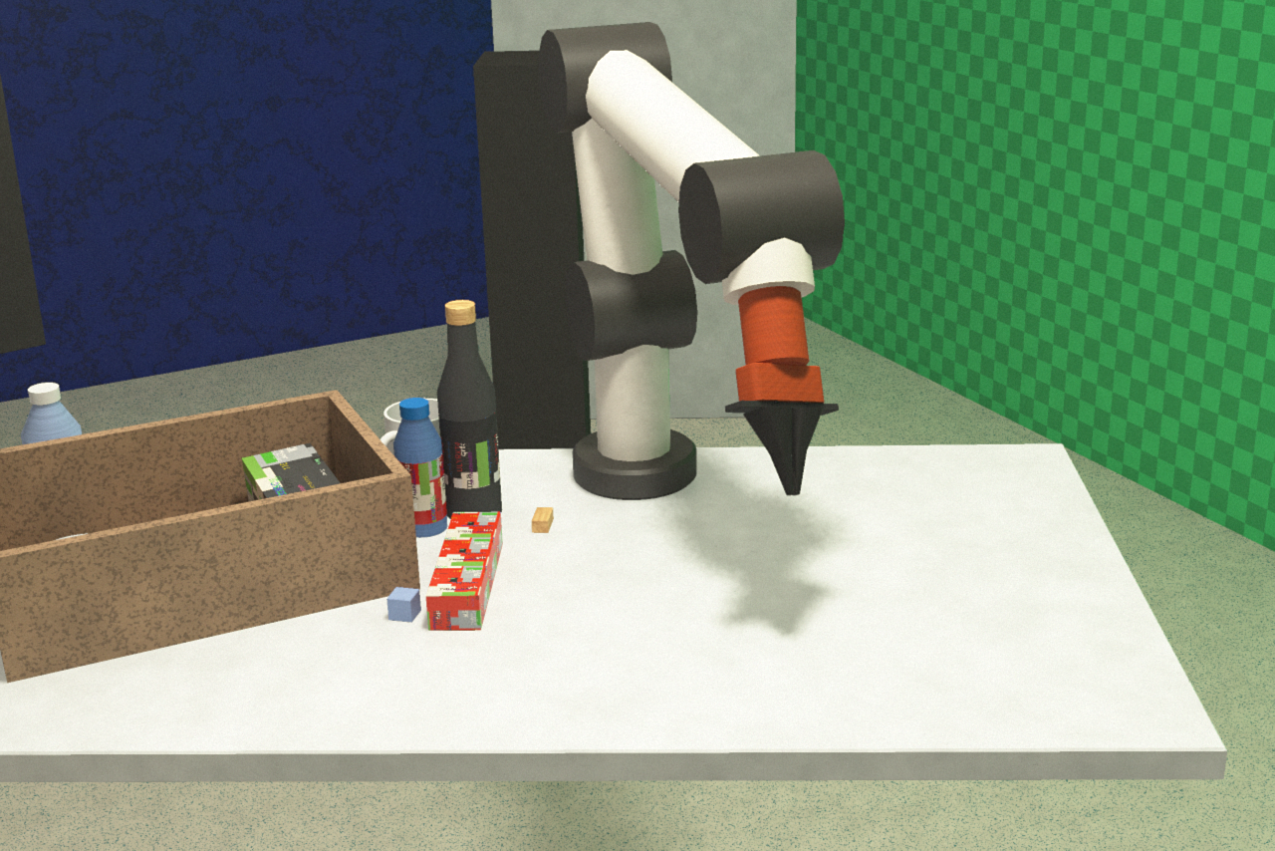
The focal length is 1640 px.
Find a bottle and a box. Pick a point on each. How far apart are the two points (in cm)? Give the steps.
Bottle: pixel (467, 420), depth ~ 168.2 cm
Box: pixel (464, 572), depth ~ 153.8 cm
Offset across the image ~ 14.4 cm
Depth offset = 168.2 - 153.8 = 14.4 cm
Straight-line distance = sqrt(offset across the image**2 + depth offset**2) = sqrt(14.4**2 + 14.4**2) = 20.4 cm
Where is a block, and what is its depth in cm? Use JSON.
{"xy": [403, 604], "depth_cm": 152.1}
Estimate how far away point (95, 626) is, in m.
1.46
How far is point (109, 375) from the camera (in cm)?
492.7
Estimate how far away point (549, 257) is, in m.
2.93
